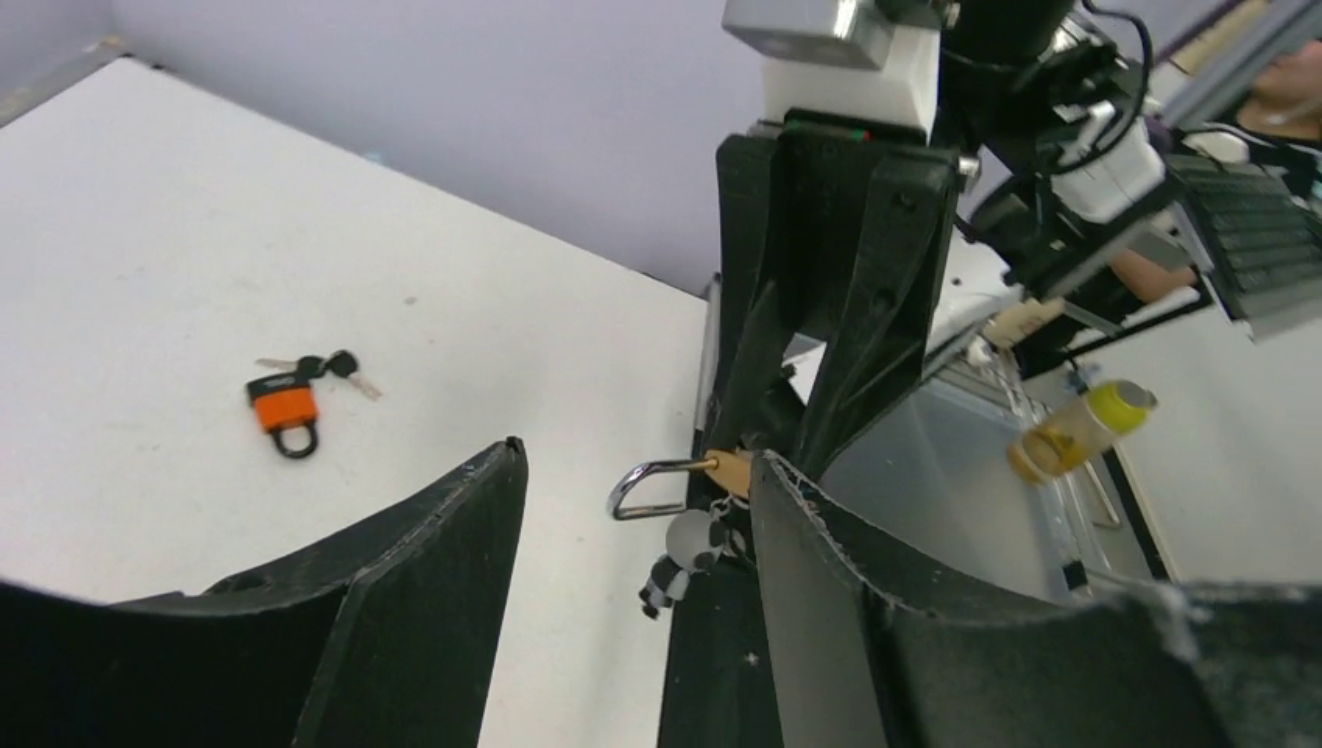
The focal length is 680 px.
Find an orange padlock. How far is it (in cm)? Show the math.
Pixel: (282, 401)
Opposite edges: (276, 374), (296, 459)
Apparent size = √((296 - 276)² + (459 - 374)²) = 87 px
Physical size ≈ 7.1 cm
Depth = focal length × physical size / apparent size = 680 × 7.1 / 87 = 55.5 cm
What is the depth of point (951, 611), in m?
0.06
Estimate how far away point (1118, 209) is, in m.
0.47
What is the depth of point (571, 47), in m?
0.70
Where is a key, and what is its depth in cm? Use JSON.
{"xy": [342, 365], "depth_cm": 59.2}
